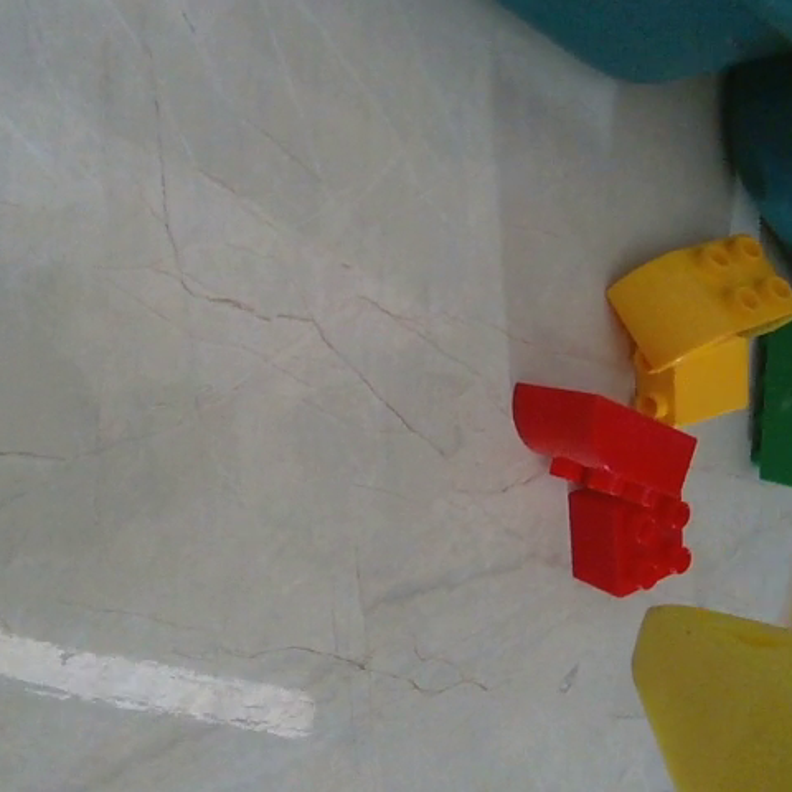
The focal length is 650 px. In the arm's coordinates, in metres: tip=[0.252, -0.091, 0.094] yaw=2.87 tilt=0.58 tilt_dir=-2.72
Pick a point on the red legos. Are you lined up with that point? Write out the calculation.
Red legos: pixel (606, 443)
Going straight down, the gripper lands at: (167, 513)
Error right in the picture ≈ 0.114 m
Error up in the picture ≈ 0.014 m
Picture right, in the arm's axes = (cos(yaw), sin(yaw)) = (cos(2.87), sin(2.87)) = (-0.963, 0.268)
Picture up, in the arm's axes = (-sin(yaw), cos(yaw)) = (-0.268, -0.963)
Move = error right · picture right + error up · picture up = 0.114 · (-0.963, 0.268) + 0.014 · (-0.268, -0.963) = (-0.114, 0.017) m
Target = tip + move = (0.252, -0.091) + (-0.114, 0.017) = (0.138, -0.074) m
Length of the move = √((-0.114)² + 0.017²) = 0.115 m
Lined up (within 0.02 m)? 0.115 ≥ 0.02, so no
